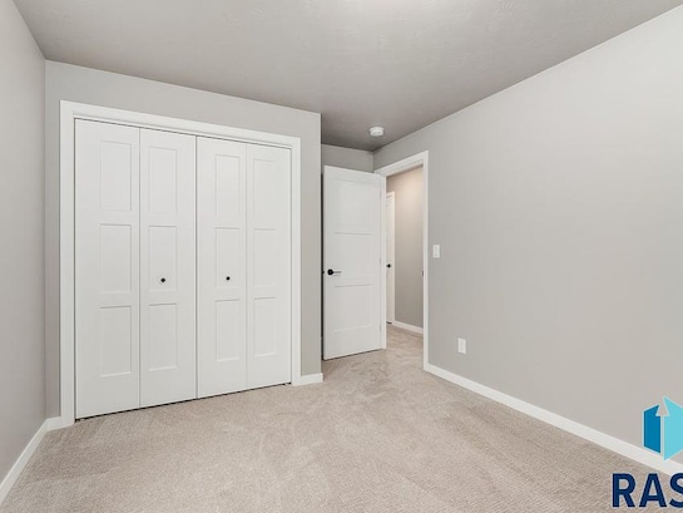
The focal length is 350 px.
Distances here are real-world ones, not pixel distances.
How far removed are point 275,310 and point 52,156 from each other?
1.93m

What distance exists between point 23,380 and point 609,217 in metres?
3.48

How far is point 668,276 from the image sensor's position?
6.42ft

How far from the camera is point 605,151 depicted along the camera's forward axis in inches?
87.2

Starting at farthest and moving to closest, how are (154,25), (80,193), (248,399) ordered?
(248,399) > (80,193) > (154,25)

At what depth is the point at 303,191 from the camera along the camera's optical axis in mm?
3119

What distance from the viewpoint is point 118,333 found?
2.45 m

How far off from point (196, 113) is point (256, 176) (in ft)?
2.13

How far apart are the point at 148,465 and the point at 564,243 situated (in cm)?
285

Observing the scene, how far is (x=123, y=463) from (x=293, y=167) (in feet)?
7.83

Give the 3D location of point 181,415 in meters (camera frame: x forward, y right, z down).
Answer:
(2.45, -1.14, 1.13)

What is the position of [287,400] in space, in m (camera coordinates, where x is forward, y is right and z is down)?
(2.74, -0.43, 1.13)

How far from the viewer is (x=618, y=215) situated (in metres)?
2.16

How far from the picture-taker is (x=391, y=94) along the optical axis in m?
2.85

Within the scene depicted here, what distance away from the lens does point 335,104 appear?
302 cm

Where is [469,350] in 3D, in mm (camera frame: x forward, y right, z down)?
(3100, 1093, 810)

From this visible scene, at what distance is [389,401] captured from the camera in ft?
9.04

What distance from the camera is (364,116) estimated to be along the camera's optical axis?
329 centimetres

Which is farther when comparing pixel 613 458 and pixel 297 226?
pixel 297 226

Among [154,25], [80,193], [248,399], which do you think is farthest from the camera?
[248,399]

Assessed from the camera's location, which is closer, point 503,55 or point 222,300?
point 503,55

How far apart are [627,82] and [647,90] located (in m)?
0.13
